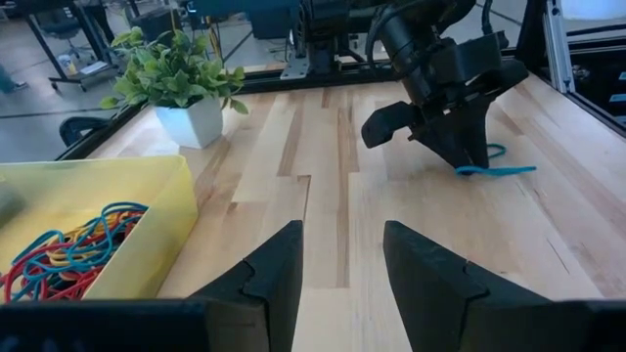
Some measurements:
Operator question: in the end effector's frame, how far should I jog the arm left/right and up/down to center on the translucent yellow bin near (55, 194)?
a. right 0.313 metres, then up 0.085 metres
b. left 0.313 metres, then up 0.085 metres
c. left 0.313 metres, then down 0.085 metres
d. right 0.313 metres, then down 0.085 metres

c

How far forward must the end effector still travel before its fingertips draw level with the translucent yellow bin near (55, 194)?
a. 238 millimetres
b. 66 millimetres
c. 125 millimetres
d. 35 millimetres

a

